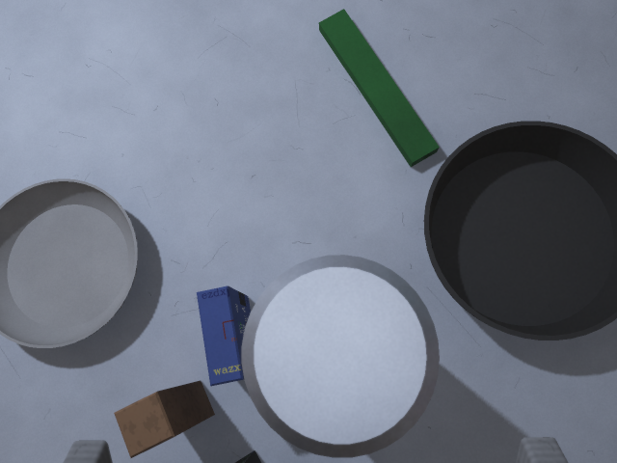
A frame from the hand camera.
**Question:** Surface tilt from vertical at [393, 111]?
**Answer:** 90 degrees

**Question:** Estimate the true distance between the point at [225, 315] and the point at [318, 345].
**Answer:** 9 cm

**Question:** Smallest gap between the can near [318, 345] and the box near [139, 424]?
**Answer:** 4 cm

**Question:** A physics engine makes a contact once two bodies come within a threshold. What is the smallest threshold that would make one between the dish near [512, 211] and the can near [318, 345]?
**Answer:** 3 cm

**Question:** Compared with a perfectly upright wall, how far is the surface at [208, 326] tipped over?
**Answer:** 89 degrees

